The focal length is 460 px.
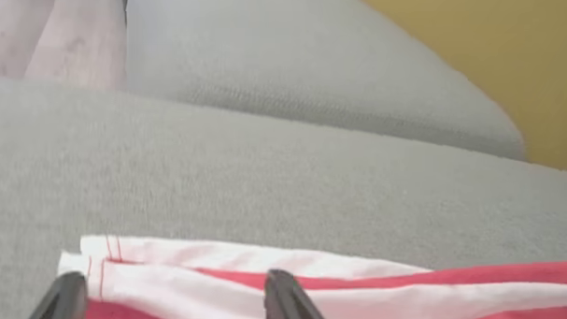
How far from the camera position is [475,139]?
724mm

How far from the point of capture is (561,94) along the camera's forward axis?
32.10 inches

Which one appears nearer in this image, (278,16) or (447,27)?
(278,16)

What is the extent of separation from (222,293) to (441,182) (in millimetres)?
268

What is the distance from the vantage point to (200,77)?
59.7 cm

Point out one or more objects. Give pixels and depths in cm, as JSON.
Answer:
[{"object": "yellow backrest", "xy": [558, 32], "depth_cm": 85.2}]

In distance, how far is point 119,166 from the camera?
0.273m

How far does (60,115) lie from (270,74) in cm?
35.1

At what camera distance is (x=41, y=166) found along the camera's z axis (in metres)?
0.248

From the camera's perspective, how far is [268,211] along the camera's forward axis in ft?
0.922

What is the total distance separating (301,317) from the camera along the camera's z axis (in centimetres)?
9.2

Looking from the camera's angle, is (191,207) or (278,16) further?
(278,16)

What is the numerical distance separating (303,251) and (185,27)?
1.811ft

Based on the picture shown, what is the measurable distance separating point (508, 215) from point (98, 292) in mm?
329

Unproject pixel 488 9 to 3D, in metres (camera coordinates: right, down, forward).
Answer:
(0.363, -0.265, 0.995)

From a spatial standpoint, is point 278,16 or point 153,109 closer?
point 153,109

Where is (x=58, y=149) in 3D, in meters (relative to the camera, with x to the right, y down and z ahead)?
(-0.138, -0.009, 0.269)

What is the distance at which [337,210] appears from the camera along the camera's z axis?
30.9 centimetres
